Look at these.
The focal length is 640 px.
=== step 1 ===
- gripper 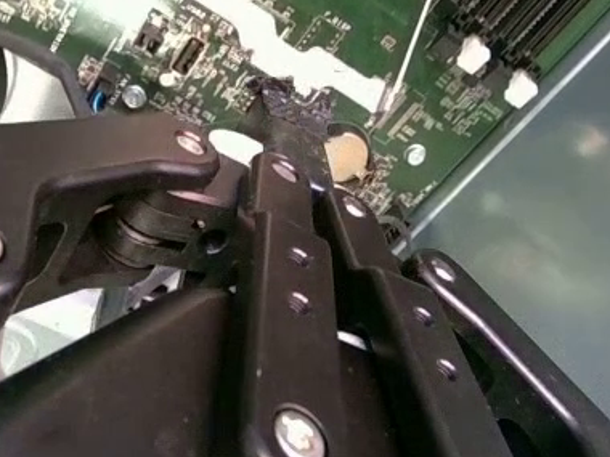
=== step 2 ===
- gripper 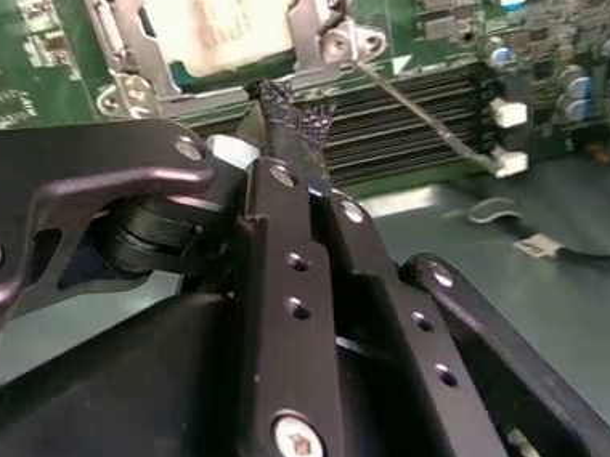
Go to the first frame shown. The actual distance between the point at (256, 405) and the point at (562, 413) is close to 2.4 inches.
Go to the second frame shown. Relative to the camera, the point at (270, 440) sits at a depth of 2.5 inches.
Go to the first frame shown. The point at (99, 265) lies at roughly 4.1 inches from the camera.
